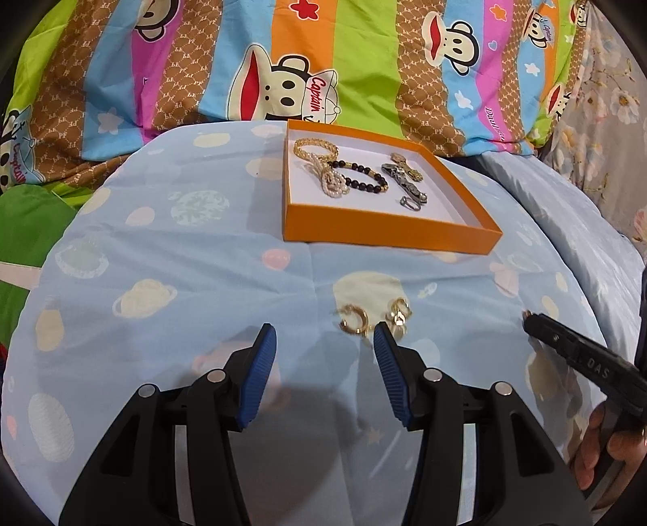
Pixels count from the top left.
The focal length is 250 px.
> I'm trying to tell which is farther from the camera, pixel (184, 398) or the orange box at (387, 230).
the orange box at (387, 230)
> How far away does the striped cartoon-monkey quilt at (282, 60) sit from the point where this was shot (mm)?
345 mm
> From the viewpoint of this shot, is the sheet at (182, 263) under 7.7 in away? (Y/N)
Y
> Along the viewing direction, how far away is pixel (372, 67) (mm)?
389 mm
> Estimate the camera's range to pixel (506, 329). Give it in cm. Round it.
16 cm
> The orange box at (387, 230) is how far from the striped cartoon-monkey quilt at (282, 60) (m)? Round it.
0.41 m
